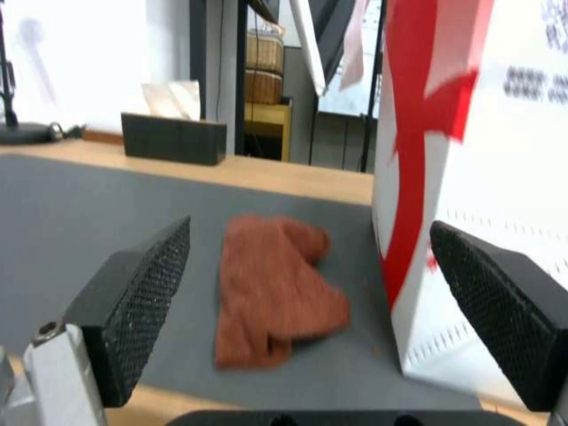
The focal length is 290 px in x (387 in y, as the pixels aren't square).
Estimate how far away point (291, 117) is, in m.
2.566
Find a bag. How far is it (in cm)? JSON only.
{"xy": [473, 160], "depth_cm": 17.5}
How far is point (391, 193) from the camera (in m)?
0.285
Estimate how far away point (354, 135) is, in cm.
250.2
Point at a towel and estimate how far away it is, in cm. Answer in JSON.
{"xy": [273, 290], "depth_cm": 21.7}
